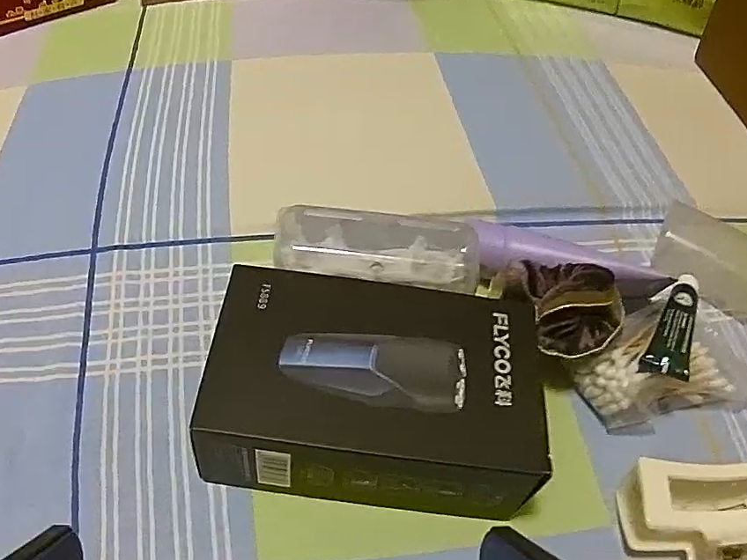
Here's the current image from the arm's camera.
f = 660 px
Question: How far does the black box at <366, 392> extend at its longest, in millimeters? Format: JSON
Answer: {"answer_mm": 127}

Question: would the black box at <366, 392> be more than 200 millimetres across
Format: JSON
Answer: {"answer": false}

Question: Estimate depth: the black box at <366, 392>. Give it in millimeters. Format: JSON
Answer: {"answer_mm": 235}

Question: what depth is the green tube at <669, 349> at
Give it in millimeters. Format: JSON
Answer: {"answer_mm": 262}

Question: How distant is the black box at <366, 392> from the green tube at <669, 349>, in millimeters? Format: JSON
Answer: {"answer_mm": 149}

